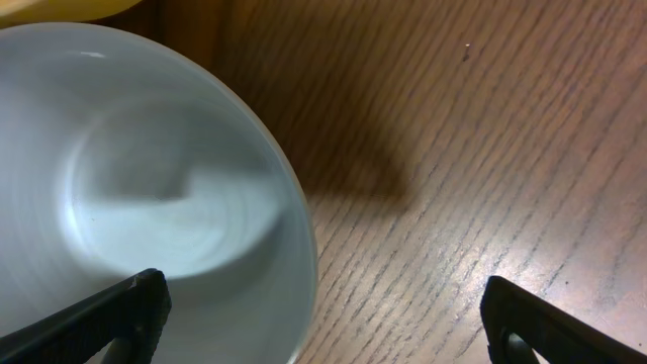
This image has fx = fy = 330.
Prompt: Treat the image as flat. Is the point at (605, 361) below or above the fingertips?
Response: below

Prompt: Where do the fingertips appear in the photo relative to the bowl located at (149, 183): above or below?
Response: below

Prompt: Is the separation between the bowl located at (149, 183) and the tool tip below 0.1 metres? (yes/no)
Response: yes

